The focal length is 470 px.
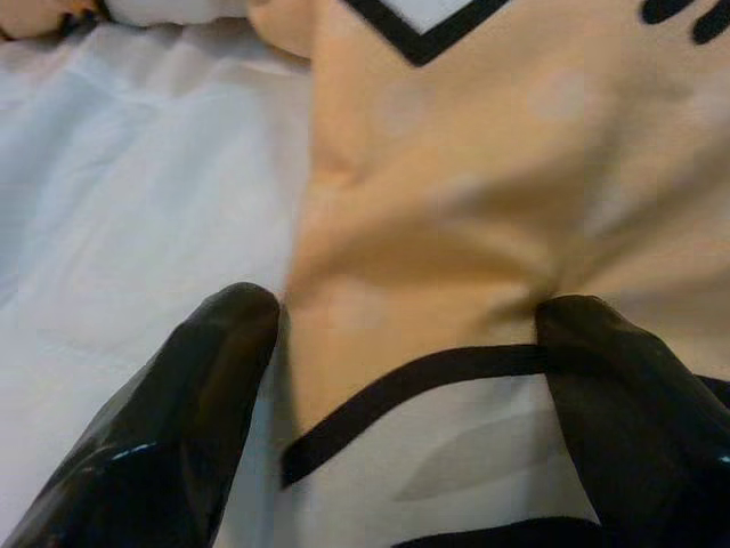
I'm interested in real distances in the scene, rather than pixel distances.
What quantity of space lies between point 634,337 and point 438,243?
37mm

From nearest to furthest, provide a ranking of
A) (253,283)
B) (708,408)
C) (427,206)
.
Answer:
(708,408) → (427,206) → (253,283)

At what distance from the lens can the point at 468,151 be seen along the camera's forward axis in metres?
0.086

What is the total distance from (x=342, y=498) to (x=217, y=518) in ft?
0.083

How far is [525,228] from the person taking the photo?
9.1 centimetres

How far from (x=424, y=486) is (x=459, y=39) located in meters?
0.084

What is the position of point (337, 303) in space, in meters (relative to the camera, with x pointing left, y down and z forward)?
(0.007, 0.006, 0.095)

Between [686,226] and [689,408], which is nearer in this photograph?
[689,408]

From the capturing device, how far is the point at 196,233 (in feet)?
0.386

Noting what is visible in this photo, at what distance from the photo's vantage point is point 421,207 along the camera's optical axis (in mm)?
87

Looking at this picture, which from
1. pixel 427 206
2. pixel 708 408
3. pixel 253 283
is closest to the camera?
pixel 708 408

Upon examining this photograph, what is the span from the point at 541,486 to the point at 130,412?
0.073 metres

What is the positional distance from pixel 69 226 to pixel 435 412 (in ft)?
0.360

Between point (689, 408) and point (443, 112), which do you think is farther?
point (443, 112)

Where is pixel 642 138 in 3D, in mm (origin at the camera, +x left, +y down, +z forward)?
(-51, -26, 87)

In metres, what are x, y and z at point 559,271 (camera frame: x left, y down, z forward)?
(-0.039, -0.001, 0.097)

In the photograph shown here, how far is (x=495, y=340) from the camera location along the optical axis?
9.5cm

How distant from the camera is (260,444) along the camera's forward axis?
94mm

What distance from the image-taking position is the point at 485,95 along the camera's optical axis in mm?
87

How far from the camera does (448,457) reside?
0.088 meters

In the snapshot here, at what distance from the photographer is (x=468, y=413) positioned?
9.0 cm

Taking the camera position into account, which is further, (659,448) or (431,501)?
(431,501)

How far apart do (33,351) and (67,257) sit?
0.084 feet
